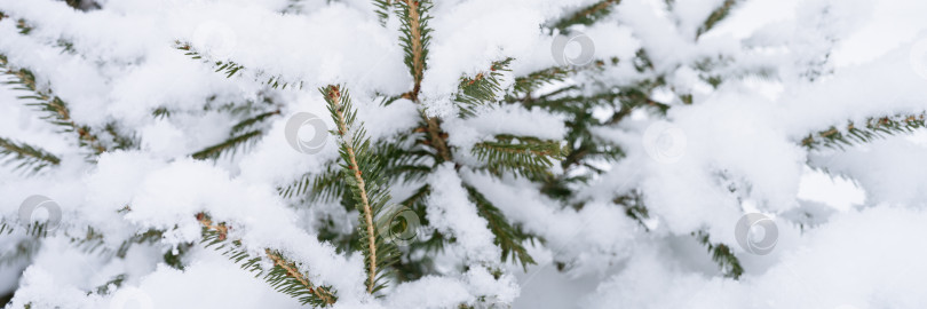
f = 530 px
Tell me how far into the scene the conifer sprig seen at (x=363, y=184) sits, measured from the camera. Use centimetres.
30.6cm.
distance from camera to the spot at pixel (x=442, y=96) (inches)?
14.0in.
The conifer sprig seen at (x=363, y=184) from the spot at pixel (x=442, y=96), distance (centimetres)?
8.7cm.
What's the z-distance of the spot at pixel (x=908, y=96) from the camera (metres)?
0.420m.
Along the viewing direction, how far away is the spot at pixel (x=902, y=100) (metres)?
0.421m.
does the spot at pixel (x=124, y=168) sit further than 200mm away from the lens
Yep.
